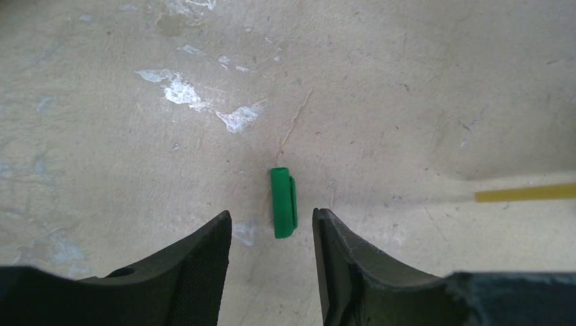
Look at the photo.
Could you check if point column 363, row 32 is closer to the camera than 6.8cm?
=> No.
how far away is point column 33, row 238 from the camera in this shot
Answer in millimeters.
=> 173mm.
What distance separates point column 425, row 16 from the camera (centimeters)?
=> 16.9cm.
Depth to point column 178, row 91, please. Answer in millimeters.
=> 165mm.
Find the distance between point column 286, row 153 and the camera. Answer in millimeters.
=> 176mm.
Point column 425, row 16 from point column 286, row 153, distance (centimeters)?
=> 11.4cm.
